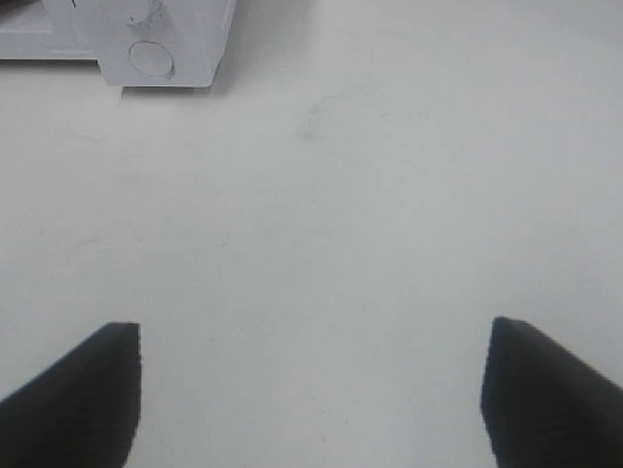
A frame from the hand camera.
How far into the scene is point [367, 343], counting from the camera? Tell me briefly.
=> About 37.5 cm from the camera.
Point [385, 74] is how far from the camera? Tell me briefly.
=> 53.8 cm.
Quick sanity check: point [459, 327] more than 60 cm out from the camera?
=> no
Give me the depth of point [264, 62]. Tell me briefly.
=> 55.4 cm, roughly.
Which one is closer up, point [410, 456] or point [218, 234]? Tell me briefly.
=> Point [410, 456] is closer.
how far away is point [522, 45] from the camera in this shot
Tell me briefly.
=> Approximately 55.9 cm.
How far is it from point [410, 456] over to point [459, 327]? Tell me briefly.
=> I'd say 8.5 cm.
